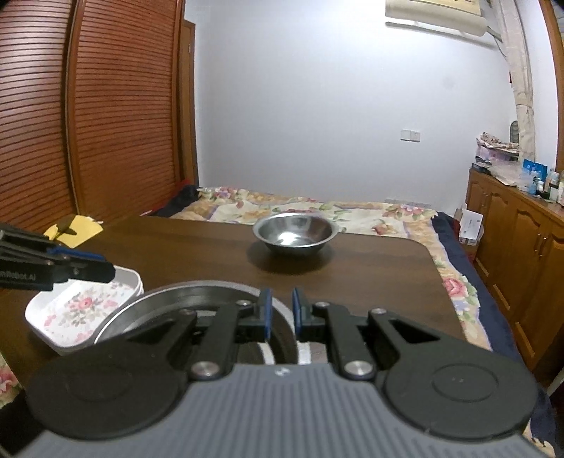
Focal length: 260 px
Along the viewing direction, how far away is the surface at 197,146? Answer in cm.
Roughly 235.4 centimeters.
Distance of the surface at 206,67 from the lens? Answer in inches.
It's 79.5 inches away.
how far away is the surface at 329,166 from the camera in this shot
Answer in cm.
Close to 210.6 centimeters.
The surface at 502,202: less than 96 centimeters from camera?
No
